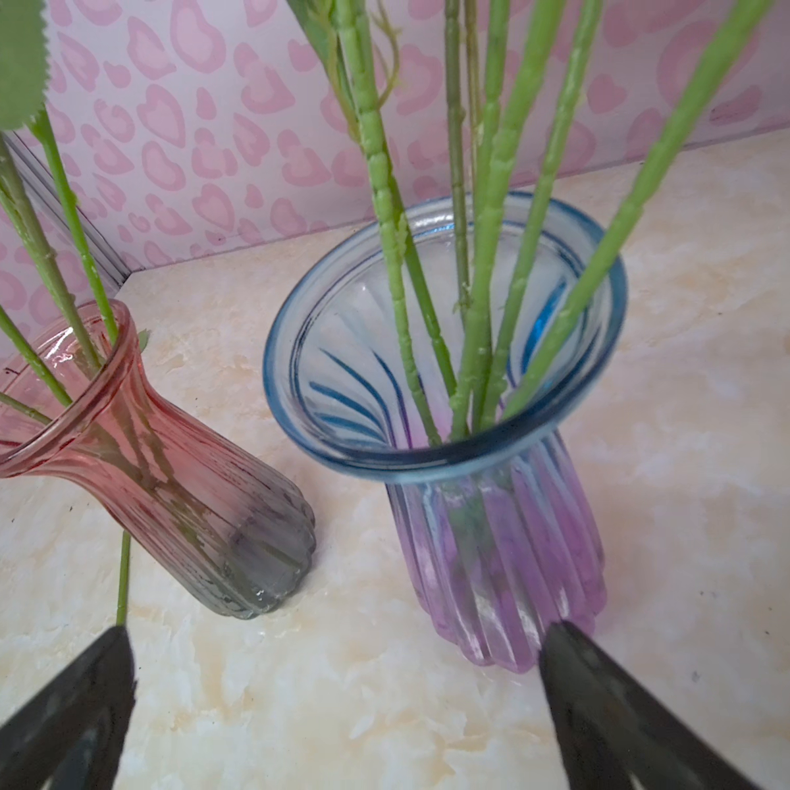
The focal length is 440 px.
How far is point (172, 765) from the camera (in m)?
0.295
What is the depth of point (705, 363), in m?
0.307
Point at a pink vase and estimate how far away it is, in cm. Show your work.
Location: (214, 514)
Endpoints: (5, 366), (314, 539)
Size in the image = sqrt((314 - 5)^2 + (539 - 366)^2) = 354 px
Real size ≈ 21.9 cm
Distance = focal length * real size / size in the image = 440 * 21.9 / 354 = 27.2 cm
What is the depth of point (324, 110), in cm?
54.3
